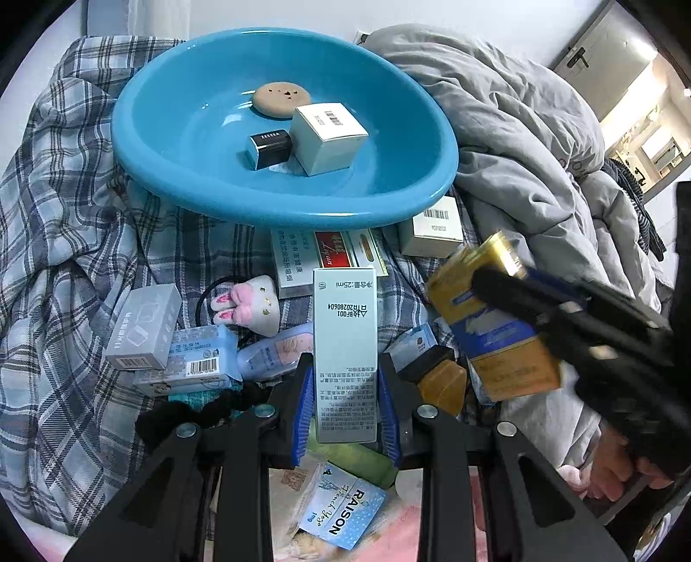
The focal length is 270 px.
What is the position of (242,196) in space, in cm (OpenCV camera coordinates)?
(-5.6, -5.2, 13.1)

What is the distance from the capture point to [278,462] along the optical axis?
6.4cm

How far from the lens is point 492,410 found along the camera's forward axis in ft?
0.656

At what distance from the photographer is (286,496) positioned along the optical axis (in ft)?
0.386

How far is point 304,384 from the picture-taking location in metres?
0.094

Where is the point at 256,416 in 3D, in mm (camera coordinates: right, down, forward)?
(-28, 39, 74)

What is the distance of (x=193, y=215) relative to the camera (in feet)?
0.660

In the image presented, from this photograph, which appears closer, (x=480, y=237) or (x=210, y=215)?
(x=210, y=215)

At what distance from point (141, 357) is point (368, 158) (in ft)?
1.040

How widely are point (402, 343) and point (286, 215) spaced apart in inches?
5.18

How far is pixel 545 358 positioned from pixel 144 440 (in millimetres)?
248

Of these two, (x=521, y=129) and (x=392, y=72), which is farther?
(x=392, y=72)

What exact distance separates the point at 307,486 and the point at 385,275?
167 millimetres

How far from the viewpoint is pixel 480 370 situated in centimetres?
15.6

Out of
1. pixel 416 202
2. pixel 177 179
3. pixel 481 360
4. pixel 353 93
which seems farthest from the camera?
pixel 353 93

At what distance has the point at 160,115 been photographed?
0.173 m

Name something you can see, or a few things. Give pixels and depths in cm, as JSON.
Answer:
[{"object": "RAISON sachet", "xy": [341, 510], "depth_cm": 13.6}, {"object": "grey quilt", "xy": [540, 151], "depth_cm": 23.0}, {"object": "tan round disc", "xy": [281, 100], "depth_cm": 27.8}, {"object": "tall pale green box", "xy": [344, 346], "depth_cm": 11.0}, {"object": "small black box", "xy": [270, 149], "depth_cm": 23.5}, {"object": "white box", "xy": [432, 227], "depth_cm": 22.7}]

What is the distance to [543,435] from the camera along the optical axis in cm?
15.0
